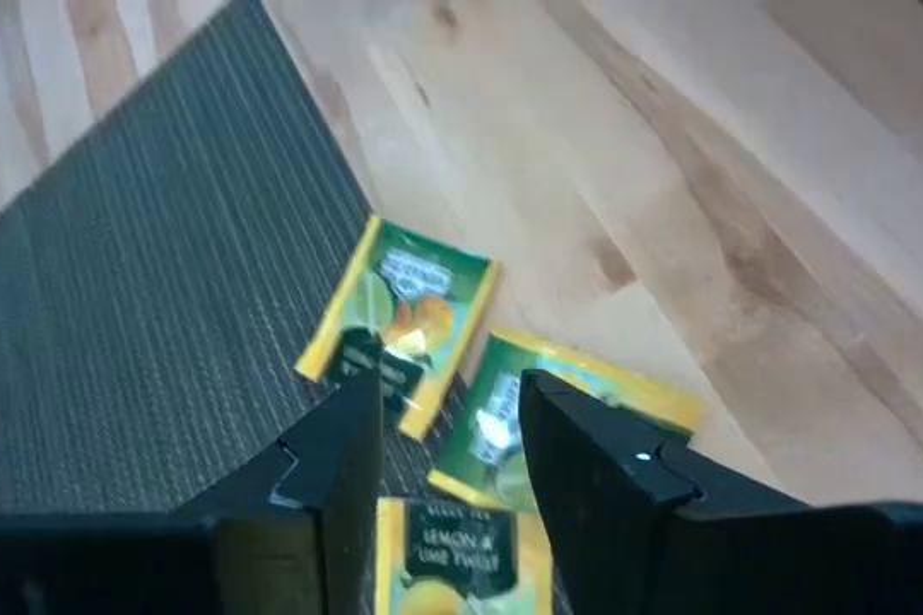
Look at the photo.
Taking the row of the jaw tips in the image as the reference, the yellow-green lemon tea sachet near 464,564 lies below it.
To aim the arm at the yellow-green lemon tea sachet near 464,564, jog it 0.9 centimeters right and 10.0 centimeters down.
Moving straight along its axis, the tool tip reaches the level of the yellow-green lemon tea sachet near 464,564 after 5.7 centimeters.
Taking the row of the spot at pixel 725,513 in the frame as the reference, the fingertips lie above it.
